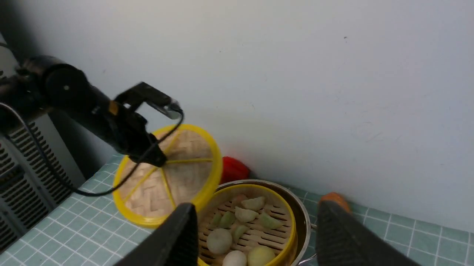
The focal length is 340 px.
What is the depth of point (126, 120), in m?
0.52
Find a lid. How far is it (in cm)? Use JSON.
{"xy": [158, 187], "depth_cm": 57.0}
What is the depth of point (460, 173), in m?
0.61
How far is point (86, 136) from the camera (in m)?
1.23
